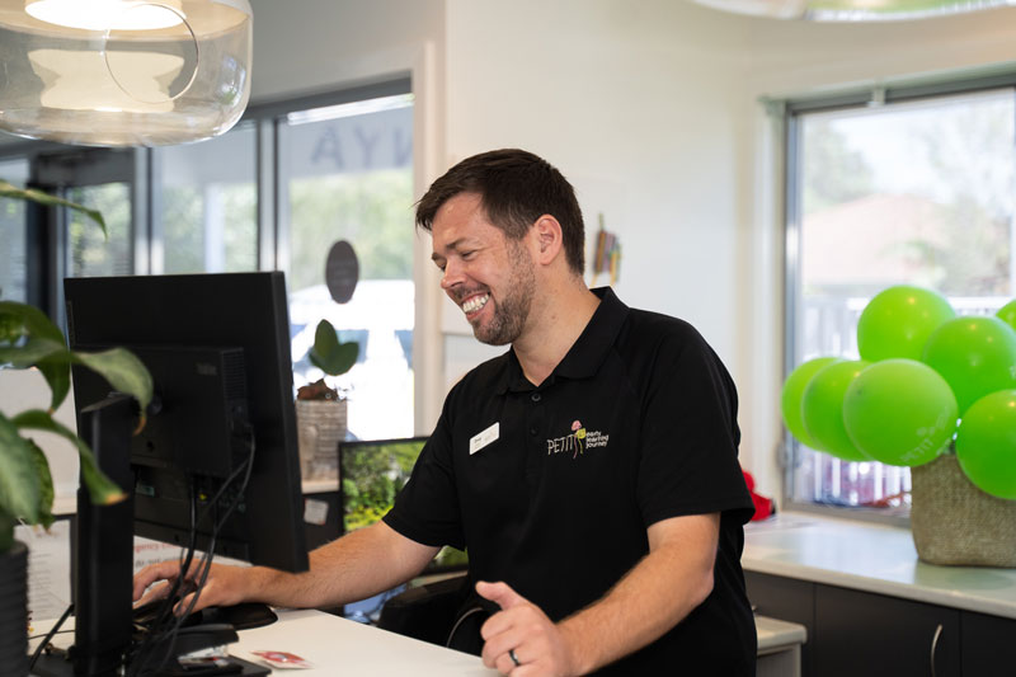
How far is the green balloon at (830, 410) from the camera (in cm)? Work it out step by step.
Edges: (841, 359), (842, 460)
Physical size ≈ 27.9 cm
Size in the image = √((842 − 841)² + (460 − 359)²) = 101 px
Focal length ≈ 1170 px
Distance from the camera = focal length × physical size / size in the image = 1170 × 27.9 / 101 = 323.2 cm
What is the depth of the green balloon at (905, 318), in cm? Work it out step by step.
Edges: (859, 316), (954, 316)
Physical size ≈ 26.0 cm
Size in the image = 954 − 859 = 95 px
Distance from the camera = focal length × physical size / size in the image = 1170 × 26.0 / 95 = 320.2 cm
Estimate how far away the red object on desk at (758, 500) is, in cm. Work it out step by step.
Edges: (748, 471), (757, 521)
Physical size ≈ 17.1 cm
Size in the image = √((757 − 748)² + (521 − 471)²) = 51 px
Distance from the camera = focal length × physical size / size in the image = 1170 × 17.1 / 51 = 392.3 cm
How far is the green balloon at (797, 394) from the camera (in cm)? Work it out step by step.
Edges: (823, 356), (809, 448)
Physical size ≈ 27.8 cm
Size in the image = √((823 − 809)² + (448 − 356)²) = 93 px
Distance from the camera = focal length × physical size / size in the image = 1170 × 27.8 / 93 = 349.7 cm
